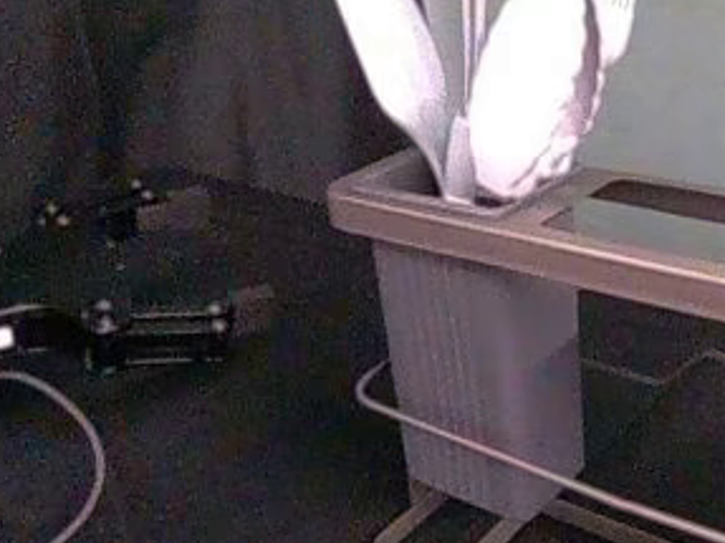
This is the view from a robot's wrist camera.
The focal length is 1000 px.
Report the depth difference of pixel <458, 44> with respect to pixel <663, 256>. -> 30.1 inches
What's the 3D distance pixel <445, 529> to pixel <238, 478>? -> 4.2 inches
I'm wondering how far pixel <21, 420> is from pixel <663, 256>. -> 15.3 inches
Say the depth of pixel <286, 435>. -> 19.6 inches
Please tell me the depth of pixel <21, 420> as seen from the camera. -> 21.5 inches
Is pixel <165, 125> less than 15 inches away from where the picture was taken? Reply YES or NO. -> NO
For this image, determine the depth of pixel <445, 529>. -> 16.6 inches
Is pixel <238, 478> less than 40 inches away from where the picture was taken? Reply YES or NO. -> YES
